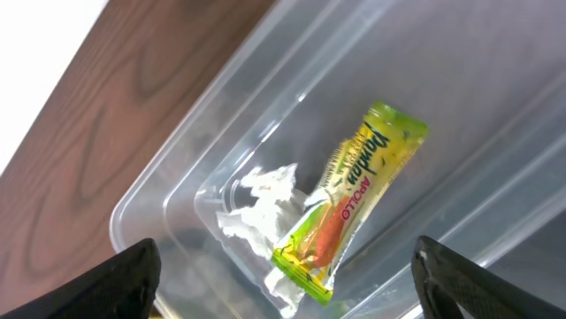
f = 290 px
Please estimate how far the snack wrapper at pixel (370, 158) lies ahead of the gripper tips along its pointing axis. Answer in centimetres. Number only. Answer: 9.9
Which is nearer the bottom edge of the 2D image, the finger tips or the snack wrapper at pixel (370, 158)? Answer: The finger tips
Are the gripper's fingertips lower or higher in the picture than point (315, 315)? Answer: Higher
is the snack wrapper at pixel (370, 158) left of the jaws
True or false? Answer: False
